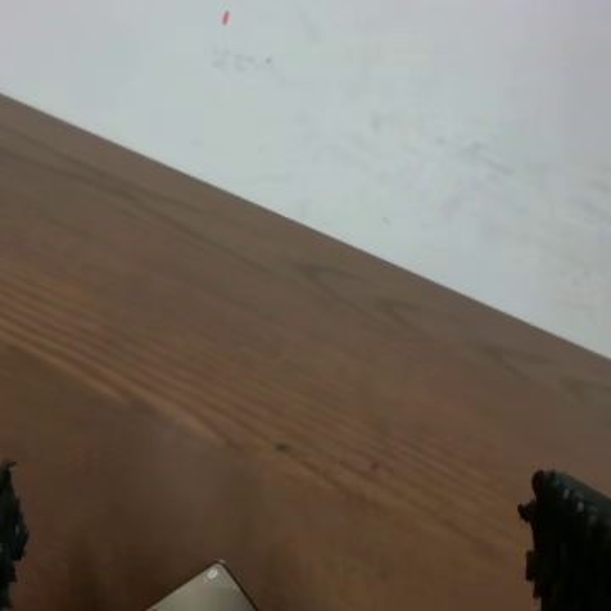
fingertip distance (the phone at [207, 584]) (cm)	19
